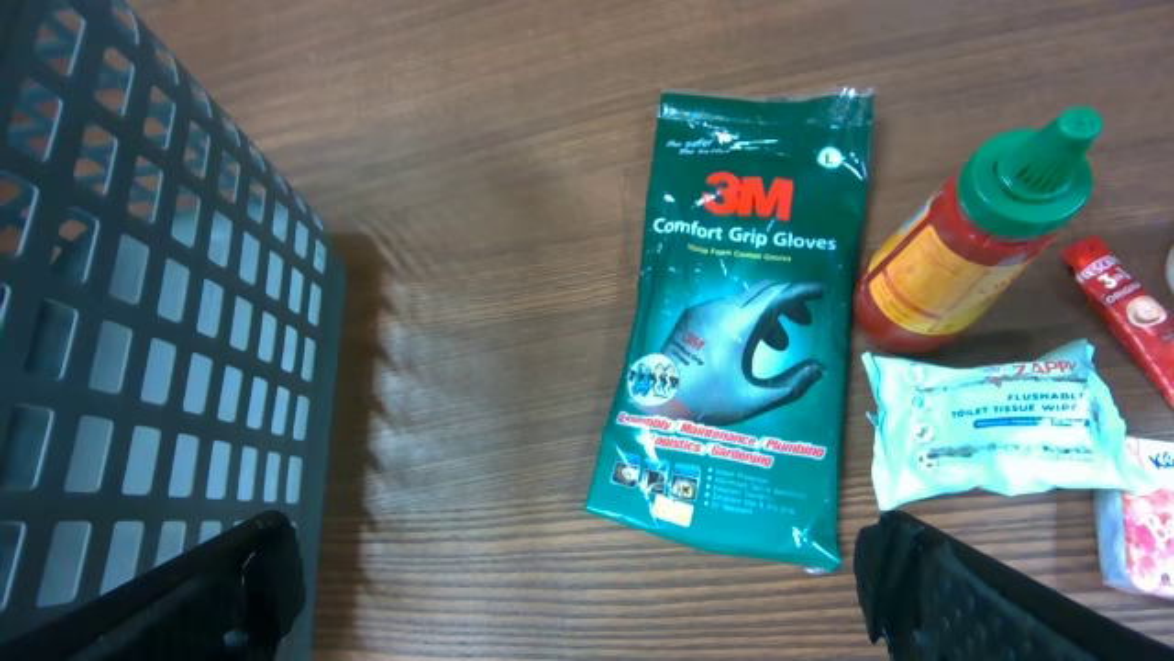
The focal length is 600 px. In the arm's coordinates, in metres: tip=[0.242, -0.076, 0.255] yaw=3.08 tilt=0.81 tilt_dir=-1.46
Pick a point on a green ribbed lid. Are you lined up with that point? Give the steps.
Green ribbed lid: pixel (1024, 182)
Where the gripper would land if it went straight down: (667, 540)
Error right in the picture ≈ 0.141 m
Error up in the picture ≈ 0.123 m
Picture right, in the arm's axes = (cos(yaw), sin(yaw)) = (cos(3.08), sin(3.08)) = (-0.998, 0.062)
Picture up, in the arm's axes = (-sin(yaw), cos(yaw)) = (-0.062, -0.998)
Move = error right * picture right + error up * picture up = 0.141 * (-0.998, 0.062) + 0.123 * (-0.062, -0.998) = (-0.148, -0.114) m
Goal = tip + move = (0.242, -0.076) + (-0.148, -0.114) = (0.094, -0.190) m
Length of the move = sqrt((-0.148)^2 + (-0.114)^2) = 0.187 m
Lined up (within 0.02 m)? 0.187 >= 0.02, so no
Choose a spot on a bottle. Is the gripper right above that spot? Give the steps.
Bottle: pixel (943, 267)
Where the gripper would land if it went straight down: (667, 540)
Error right in the picture ≈ 0.129 m
Error up in the picture ≈ 0.114 m
Picture right, in the arm's axes = (cos(yaw), sin(yaw)) = (cos(3.08), sin(3.08)) = (-0.998, 0.062)
Picture up, in the arm's axes = (-sin(yaw), cos(yaw)) = (-0.062, -0.998)
Move = error right * picture right + error up * picture up = 0.129 * (-0.998, 0.062) + 0.114 * (-0.062, -0.998) = (-0.136, -0.106) m
Goal = tip + move = (0.242, -0.076) + (-0.136, -0.106) = (0.106, -0.182) m
Length of the move = sqrt((-0.136)^2 + (-0.106)^2) = 0.172 m
Lined up (within 0.02 m)? 0.172 >= 0.02, so no
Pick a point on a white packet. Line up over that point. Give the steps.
White packet: pixel (1009, 430)
Where the gripper would land if it went straight down: (667, 540)
Error right in the picture ≈ 0.175 m
Error up in the picture ≈ 0.053 m
Picture right, in the arm's axes = (cos(yaw), sin(yaw)) = (cos(3.08), sin(3.08)) = (-0.998, 0.062)
Picture up, in the arm's axes = (-sin(yaw), cos(yaw)) = (-0.062, -0.998)
Move = error right * picture right + error up * picture up = 0.175 * (-0.998, 0.062) + 0.053 * (-0.062, -0.998) = (-0.178, -0.042) m
Goal = tip + move = (0.242, -0.076) + (-0.178, -0.042) = (0.064, -0.118) m
Length of the move = sqrt((-0.178)^2 + (-0.042)^2) = 0.183 m
Lined up to begin with (within 0.02 m)? 0.183 >= 0.02, so no
